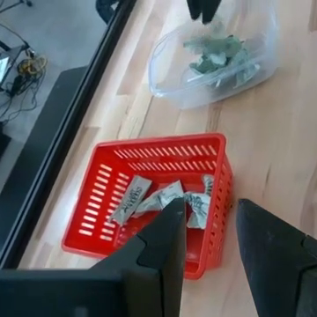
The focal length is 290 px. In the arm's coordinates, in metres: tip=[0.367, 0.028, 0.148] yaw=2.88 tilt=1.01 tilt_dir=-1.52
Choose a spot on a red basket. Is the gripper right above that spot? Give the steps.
Red basket: at (100, 238)
Going straight down, the gripper lands at: (281, 279)
Offset right in the picture: about -0.168 m
Offset up in the picture: about 0.052 m
Picture right, in the arm's axes = (cos(yaw), sin(yaw)) = (cos(2.88), sin(2.88)) = (-0.966, 0.259)
Picture up, in the arm's axes = (-sin(yaw), cos(yaw)) = (-0.259, -0.966)
Move = offset right * picture right + offset up * picture up = -0.168 * (-0.966, 0.259) + 0.052 * (-0.259, -0.966) = (0.149, -0.094) m
New position = tip + move = (0.367, 0.028) + (0.149, -0.094) = (0.516, -0.066) m
Length of the move = sqrt(0.149^2 + (-0.094)^2) = 0.176 m
Lined up (within 0.02 m)? 0.176 >= 0.02, so no
